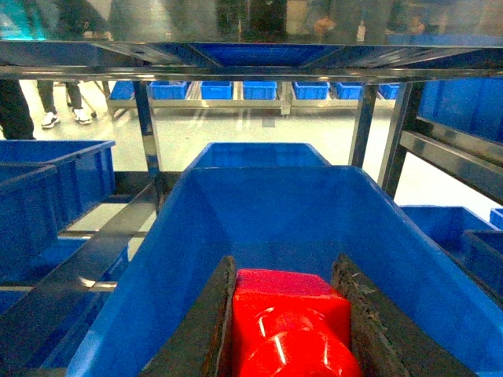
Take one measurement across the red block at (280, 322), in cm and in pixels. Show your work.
True span ≈ 3.0 cm
Opposite edges: (233, 322), (349, 322)
Apparent span = 349 - 233 = 116 px
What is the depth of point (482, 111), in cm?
70.4
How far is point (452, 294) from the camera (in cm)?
30.0
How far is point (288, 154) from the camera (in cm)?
102.5
